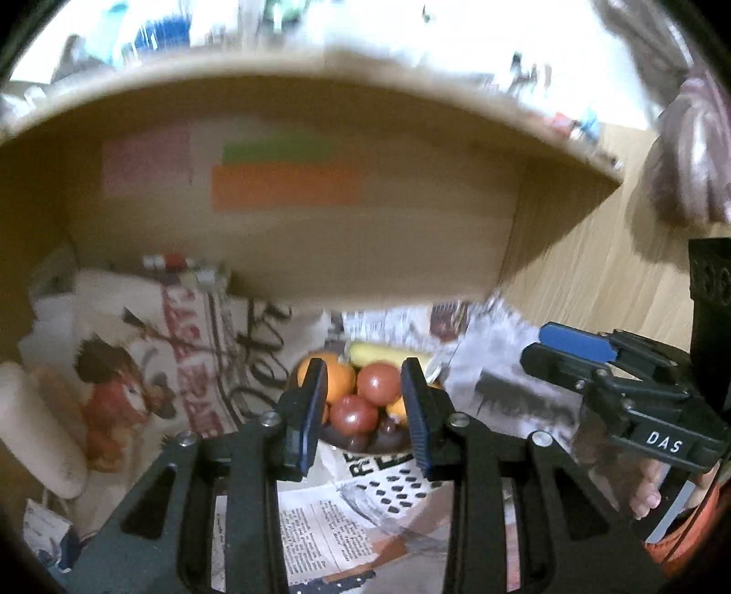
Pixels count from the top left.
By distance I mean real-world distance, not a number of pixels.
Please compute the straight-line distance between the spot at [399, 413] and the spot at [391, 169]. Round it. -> roughly 32 centimetres
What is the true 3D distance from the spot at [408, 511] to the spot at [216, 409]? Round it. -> roughly 24 centimetres
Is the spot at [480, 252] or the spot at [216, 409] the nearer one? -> the spot at [216, 409]
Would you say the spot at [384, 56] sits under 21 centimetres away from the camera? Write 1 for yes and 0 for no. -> 1
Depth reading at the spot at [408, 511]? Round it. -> roughly 20 centimetres
